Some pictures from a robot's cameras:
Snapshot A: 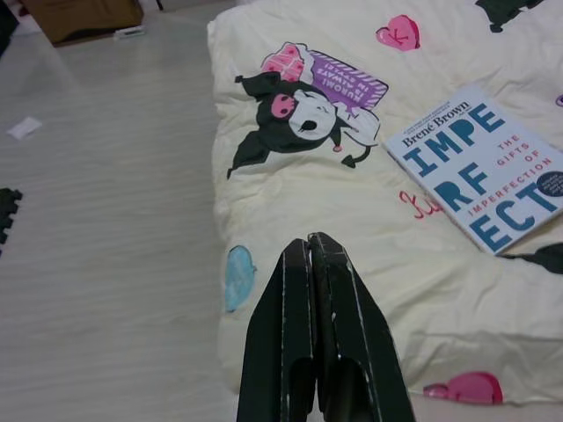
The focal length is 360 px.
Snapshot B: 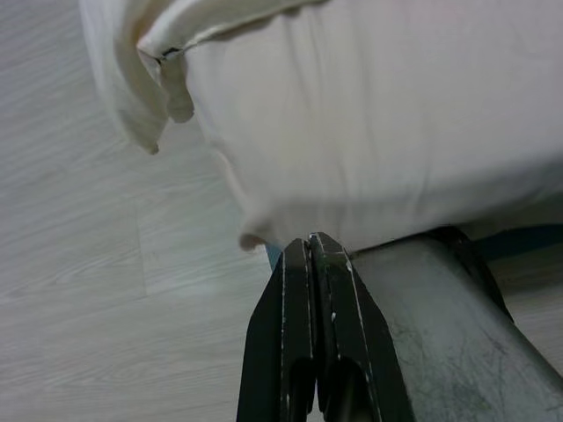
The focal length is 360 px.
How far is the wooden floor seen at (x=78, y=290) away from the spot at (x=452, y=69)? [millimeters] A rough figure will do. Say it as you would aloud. seven hundred sixty-four millimetres
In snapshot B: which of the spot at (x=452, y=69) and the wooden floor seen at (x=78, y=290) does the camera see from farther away the wooden floor seen at (x=78, y=290)
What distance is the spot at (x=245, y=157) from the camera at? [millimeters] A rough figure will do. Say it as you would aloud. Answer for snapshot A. five hundred fourteen millimetres
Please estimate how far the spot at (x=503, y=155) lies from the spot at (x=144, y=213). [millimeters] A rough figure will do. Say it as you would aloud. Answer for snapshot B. six hundred forty-seven millimetres
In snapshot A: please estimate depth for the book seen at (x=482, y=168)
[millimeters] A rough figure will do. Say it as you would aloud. four hundred forty-two millimetres
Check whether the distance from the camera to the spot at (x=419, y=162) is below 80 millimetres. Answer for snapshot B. no
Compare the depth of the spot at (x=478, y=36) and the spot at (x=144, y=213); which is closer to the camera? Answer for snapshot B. the spot at (x=478, y=36)
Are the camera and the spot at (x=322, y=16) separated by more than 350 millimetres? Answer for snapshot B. no
